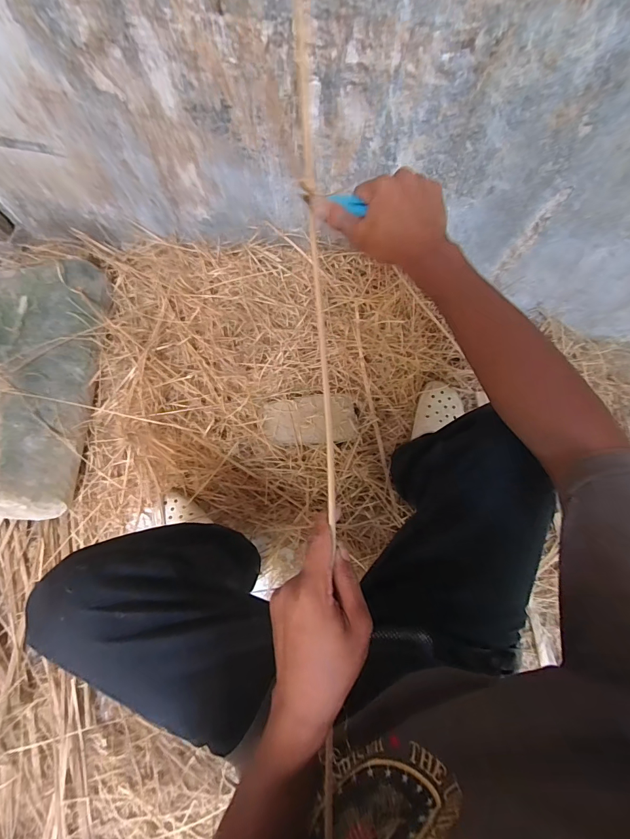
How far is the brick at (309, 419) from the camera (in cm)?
84.1
